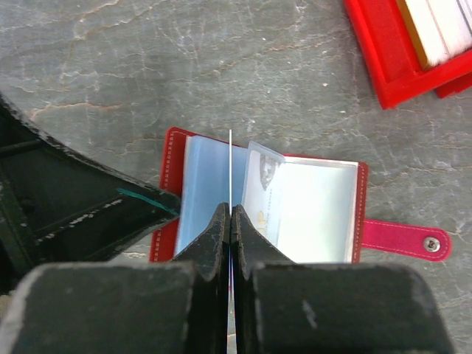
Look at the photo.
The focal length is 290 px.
- Please say if the card holder seen at 428,243 is on the left or right of the tool.
- right
- Would the card holder seen at 428,243 remain out ahead of the end effector after it moves 20 millimetres forward? Return a boolean.
- false
